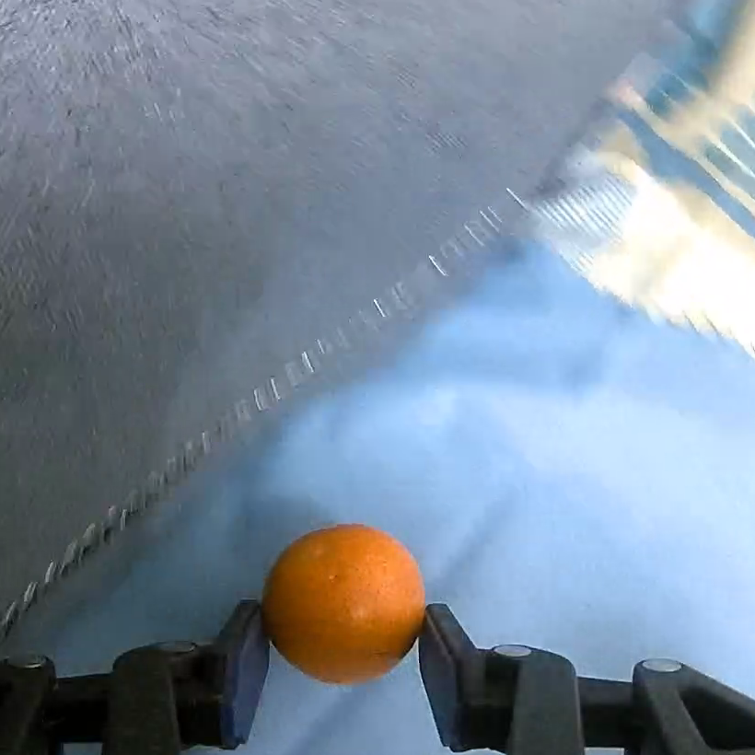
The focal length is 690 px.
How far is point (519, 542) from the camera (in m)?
0.235
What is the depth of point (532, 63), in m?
0.174
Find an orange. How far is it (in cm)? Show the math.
Location: (343, 596)
Opposite edges: (308, 673), (379, 531)
Apparent size = sqrt((379 - 308)^2 + (673 - 531)^2) = 159 px
Physical size ≈ 3.4 cm
Depth = focal length * physical size / apparent size = 690 * 3.4 / 159 = 14.8 cm
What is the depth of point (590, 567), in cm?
23.7
